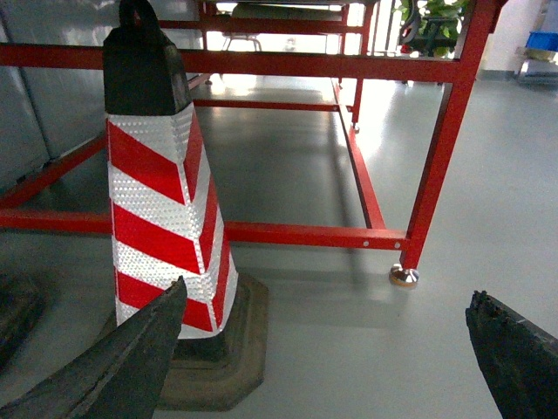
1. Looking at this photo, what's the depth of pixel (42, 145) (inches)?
Depth: 53.3 in.
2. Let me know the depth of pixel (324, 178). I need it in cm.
153.4 cm.
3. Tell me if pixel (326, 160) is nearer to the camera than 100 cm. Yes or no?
No.
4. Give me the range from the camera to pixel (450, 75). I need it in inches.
26.2 in, roughly.
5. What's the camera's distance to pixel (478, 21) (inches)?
The camera is 24.3 in from pixel (478, 21).
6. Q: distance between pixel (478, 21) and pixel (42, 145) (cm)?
Just about 148.2 cm.
